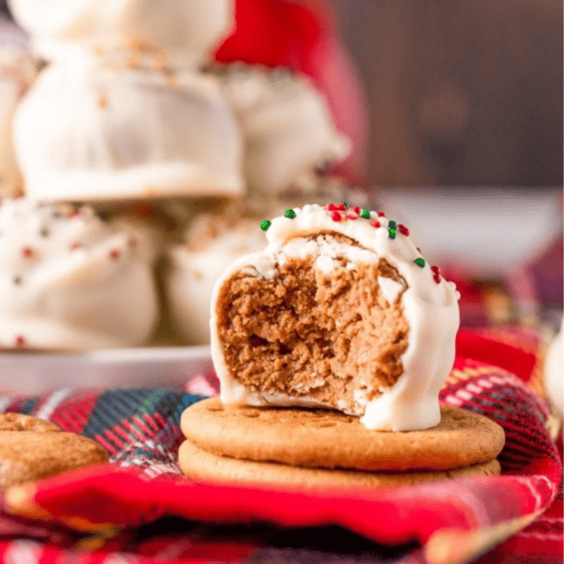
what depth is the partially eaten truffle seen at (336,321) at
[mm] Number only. 205
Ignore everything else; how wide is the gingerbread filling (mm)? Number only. 31
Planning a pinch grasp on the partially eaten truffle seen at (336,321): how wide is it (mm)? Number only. 39
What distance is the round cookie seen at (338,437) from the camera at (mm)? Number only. 187
